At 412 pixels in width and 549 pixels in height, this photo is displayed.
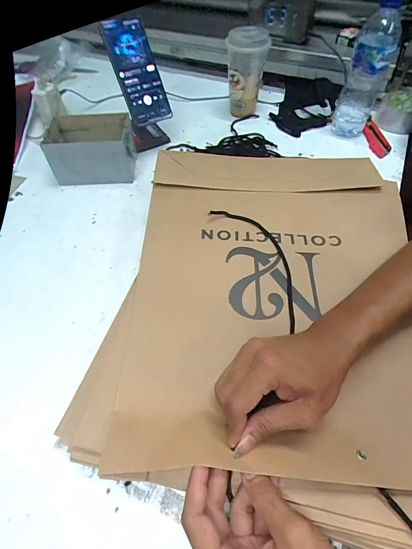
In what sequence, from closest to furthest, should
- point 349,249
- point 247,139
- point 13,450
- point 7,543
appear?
1. point 7,543
2. point 13,450
3. point 349,249
4. point 247,139

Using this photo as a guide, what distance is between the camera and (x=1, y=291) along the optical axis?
441 millimetres

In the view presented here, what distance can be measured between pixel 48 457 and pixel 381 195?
0.524 meters

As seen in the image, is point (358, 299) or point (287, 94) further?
point (287, 94)

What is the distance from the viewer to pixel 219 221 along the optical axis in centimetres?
41.9

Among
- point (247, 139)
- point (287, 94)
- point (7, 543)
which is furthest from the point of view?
point (287, 94)

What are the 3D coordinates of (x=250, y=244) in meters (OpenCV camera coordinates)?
(0.057, -0.038, 0.403)

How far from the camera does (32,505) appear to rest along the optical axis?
0.972 feet

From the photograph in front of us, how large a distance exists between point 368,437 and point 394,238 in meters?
0.252

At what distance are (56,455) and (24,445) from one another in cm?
4.0

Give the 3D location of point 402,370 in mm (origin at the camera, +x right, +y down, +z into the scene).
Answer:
(199, 97, 317)

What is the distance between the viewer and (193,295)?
371mm

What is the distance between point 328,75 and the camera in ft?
2.303

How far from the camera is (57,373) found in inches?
14.68

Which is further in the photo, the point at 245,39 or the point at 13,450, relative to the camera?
the point at 245,39

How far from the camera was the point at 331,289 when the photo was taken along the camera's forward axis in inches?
14.77

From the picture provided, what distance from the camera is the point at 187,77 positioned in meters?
0.894

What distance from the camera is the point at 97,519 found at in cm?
28.9

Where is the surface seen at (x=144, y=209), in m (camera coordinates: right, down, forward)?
(-0.104, -0.109, 0.527)

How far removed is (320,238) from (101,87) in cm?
73.3

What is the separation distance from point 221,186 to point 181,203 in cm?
6.5

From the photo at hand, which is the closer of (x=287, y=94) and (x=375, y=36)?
(x=375, y=36)

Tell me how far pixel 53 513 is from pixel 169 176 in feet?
1.361
